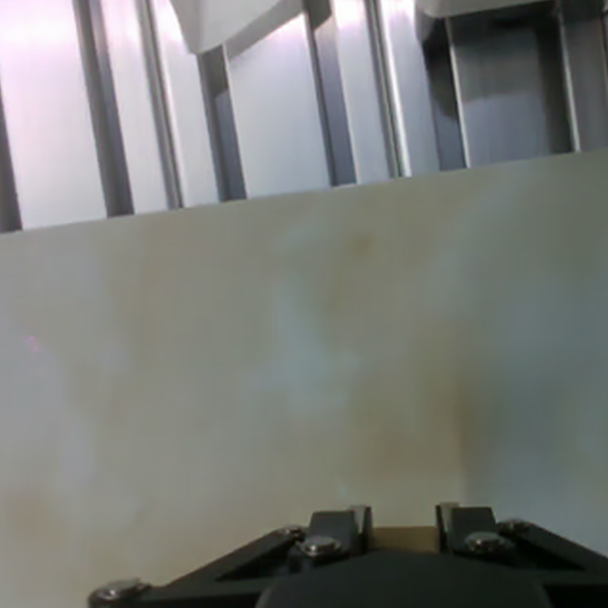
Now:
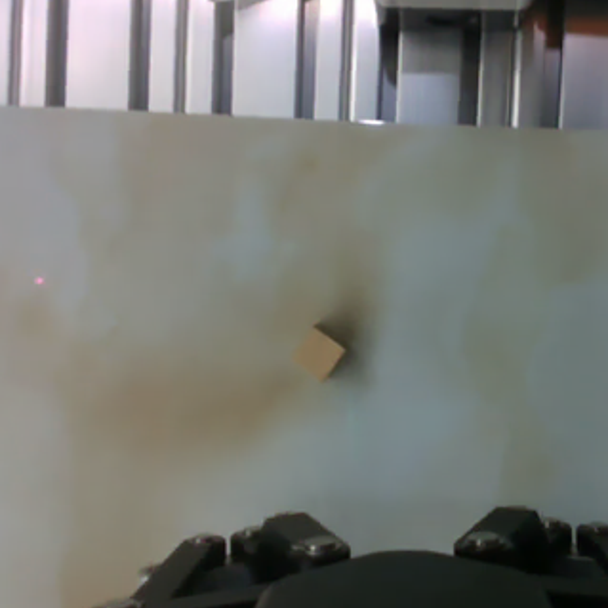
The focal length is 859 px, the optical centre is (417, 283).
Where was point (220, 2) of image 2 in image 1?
[203, 54]
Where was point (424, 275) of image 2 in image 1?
[541, 363]
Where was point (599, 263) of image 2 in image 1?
out of view
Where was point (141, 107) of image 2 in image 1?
[125, 211]
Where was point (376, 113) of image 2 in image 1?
[437, 158]
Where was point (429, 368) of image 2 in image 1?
[571, 487]
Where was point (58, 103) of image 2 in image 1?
[11, 227]
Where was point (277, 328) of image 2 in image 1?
[358, 470]
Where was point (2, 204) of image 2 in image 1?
out of view
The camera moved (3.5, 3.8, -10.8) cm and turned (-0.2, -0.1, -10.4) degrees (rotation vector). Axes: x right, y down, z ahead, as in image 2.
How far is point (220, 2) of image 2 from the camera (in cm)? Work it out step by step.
Same point in image 1: (203, 54)
Lens distortion: small
With the camera's turn undone = (203, 54) rotated by (0.2, 0.1, 10.4) degrees = (250, 16)
Disparity in x = 250 - 220 = 30 px
Pixels from centre = 250 - 417 = -167 px
Depth = (focal length * move right - pixels from centre * move ahead) / disparity = (859 * 3.5 - (-167) * (-10.8)) / 30 = (3006.5 - 1803.6) / 30 = 1202.9 / 30 = 40.1 cm
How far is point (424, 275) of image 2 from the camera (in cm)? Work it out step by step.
Same point in image 1: (541, 363)
Lens distortion: small
With the camera's turn undone = (541, 363) rotated by (0.2, 0.1, 10.4) degrees = (526, 381)
Disparity in y = 381 - 275 = 106 px
Pixels from centre = 381 - 283 = 98 px
Depth = (focal length * move down - pixels from centre * move ahead) / disparity = (859 * 3.8 - 98 * (-10.8)) / 106 = (3264.2 - (-1058.4)) / 106 = 4322.6 / 106 = 40.8 cm
